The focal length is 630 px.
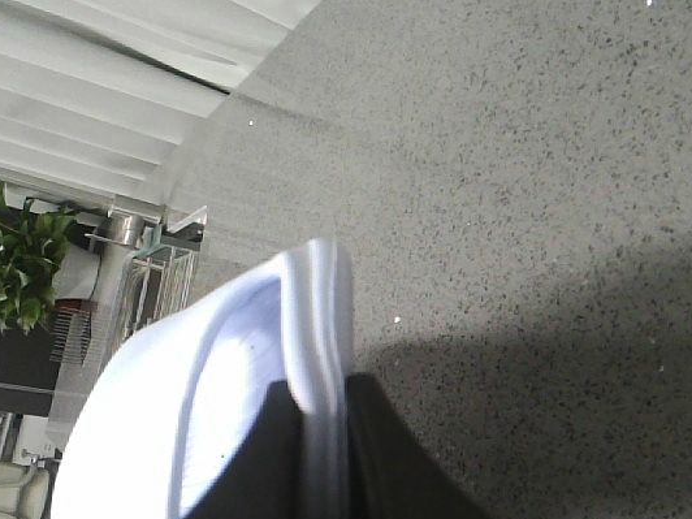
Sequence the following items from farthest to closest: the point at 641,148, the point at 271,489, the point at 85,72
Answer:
the point at 85,72 > the point at 641,148 > the point at 271,489

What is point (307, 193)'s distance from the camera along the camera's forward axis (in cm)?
60.5

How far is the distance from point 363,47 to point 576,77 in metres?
0.277

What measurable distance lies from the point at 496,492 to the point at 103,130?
1.052 metres

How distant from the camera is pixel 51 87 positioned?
99.2 centimetres

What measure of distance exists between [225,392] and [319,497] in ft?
0.290

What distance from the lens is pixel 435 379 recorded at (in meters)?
0.374

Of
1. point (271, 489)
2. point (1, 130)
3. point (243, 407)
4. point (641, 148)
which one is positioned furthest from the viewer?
point (1, 130)

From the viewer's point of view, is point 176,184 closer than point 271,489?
No

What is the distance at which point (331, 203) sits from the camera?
1.818 ft

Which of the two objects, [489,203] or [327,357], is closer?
[327,357]

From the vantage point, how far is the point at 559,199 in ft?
1.069

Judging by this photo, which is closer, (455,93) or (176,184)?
(455,93)

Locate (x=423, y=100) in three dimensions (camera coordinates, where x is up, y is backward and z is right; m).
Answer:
(0.115, -0.463, 0.056)

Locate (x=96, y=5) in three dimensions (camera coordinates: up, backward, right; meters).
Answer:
(0.295, -0.736, -0.290)

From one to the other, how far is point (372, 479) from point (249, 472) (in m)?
0.016

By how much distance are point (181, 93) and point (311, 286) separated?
91.9cm

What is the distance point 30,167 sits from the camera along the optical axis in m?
1.355

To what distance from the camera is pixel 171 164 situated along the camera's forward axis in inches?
47.31

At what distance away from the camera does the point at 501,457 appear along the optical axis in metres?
0.316

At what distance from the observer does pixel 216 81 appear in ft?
3.066

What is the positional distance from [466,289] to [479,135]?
0.322 feet

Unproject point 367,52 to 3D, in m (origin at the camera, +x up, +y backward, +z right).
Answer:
(0.184, -0.567, 0.019)
